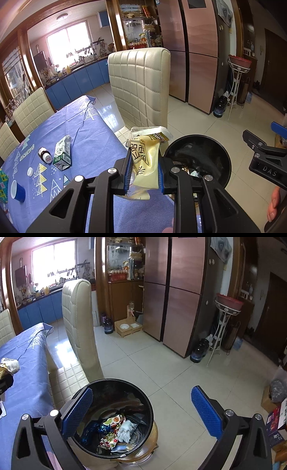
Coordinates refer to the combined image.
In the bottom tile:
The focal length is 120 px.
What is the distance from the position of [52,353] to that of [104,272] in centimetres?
148.5

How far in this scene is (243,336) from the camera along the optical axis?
2049mm

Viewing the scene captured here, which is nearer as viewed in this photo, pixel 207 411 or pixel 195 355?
pixel 207 411

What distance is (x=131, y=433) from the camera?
39.0 cm

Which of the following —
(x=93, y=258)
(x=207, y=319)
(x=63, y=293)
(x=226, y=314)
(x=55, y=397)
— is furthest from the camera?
(x=93, y=258)

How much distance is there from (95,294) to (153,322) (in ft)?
3.706

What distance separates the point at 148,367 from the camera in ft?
4.360

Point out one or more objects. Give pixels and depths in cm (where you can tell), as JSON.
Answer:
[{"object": "copper fridge", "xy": [181, 288], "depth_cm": 106.0}, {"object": "bin", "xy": [122, 380]}, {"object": "white tissue", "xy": [125, 430], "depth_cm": 35.9}, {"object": "white plant stand", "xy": [219, 331], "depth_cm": 125.0}]

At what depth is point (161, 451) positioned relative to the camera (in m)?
0.654

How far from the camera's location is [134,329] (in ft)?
6.042

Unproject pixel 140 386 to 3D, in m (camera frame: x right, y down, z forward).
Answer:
(-0.029, 0.314, 1.123)

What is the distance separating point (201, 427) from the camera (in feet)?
2.588

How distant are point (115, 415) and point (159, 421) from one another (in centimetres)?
55.8

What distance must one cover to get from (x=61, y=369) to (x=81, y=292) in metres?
0.627

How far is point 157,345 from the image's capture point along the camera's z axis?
5.425ft

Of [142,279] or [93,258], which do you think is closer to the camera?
[142,279]

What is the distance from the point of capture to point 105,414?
16.41 inches

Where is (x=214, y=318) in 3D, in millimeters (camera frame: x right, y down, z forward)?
(1003, -499, 1437)
